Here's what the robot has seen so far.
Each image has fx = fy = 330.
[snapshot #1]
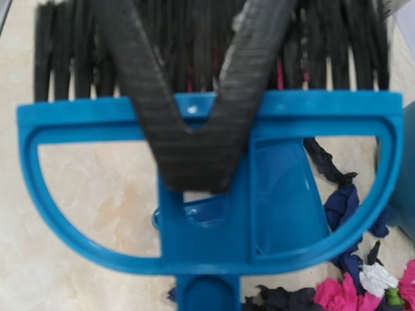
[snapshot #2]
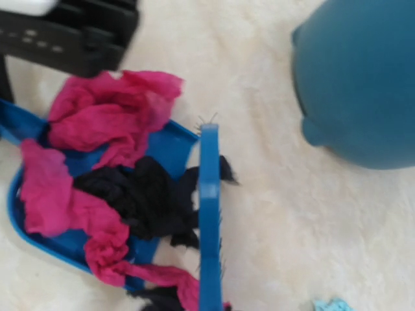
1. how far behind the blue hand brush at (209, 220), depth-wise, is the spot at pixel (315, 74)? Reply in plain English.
Looks like 6.8 inches.
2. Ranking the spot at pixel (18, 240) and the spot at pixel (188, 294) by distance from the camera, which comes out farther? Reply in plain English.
The spot at pixel (188, 294) is the farther one.
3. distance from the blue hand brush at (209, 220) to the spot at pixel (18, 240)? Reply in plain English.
5.4 inches or so.
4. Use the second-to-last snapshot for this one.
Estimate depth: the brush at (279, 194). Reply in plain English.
About 12.6 inches from the camera.
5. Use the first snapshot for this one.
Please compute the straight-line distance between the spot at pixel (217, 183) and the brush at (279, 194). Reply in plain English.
10.1 inches or so.
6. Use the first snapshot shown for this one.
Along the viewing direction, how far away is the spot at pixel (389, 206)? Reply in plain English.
Estimated at 14.4 inches.
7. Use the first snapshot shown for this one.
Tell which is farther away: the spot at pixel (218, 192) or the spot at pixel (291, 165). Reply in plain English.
My answer is the spot at pixel (291, 165).
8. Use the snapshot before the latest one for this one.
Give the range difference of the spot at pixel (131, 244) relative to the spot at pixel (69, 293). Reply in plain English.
The gap is 1.3 inches.
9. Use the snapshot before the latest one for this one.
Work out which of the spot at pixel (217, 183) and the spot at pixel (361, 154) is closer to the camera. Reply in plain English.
Should be the spot at pixel (217, 183).
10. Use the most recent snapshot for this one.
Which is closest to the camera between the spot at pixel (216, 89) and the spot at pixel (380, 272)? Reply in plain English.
The spot at pixel (216, 89) is closer to the camera.
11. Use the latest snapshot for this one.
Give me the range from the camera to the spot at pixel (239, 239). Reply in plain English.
Approximately 10.6 inches.
